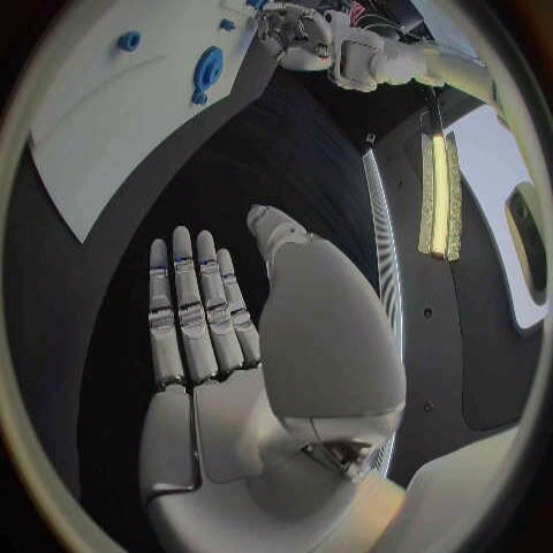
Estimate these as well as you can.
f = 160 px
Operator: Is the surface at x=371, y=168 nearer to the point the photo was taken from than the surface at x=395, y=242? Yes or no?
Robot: no
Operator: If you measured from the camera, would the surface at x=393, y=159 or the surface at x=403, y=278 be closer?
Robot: the surface at x=403, y=278
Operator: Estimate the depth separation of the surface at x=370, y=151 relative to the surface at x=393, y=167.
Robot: 0.5 meters
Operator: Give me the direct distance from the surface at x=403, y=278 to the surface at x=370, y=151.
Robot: 2.1 meters
